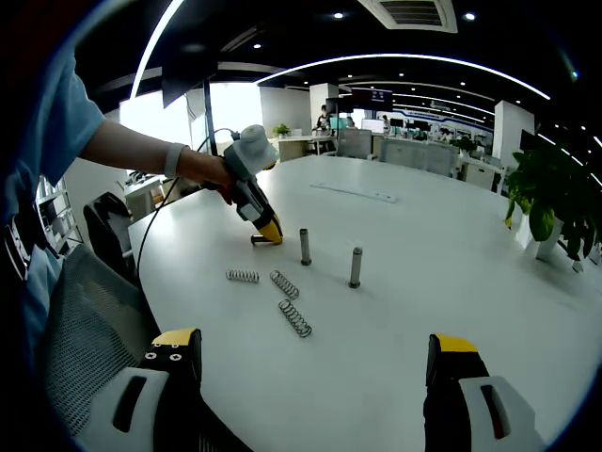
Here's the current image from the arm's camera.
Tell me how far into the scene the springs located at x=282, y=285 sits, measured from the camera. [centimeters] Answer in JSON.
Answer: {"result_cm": 26.3}
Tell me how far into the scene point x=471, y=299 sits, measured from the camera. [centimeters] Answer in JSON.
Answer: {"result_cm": 21.2}
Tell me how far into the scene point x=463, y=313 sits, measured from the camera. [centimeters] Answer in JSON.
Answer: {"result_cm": 19.7}
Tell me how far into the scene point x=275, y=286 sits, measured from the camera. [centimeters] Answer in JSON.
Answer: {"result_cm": 27.3}
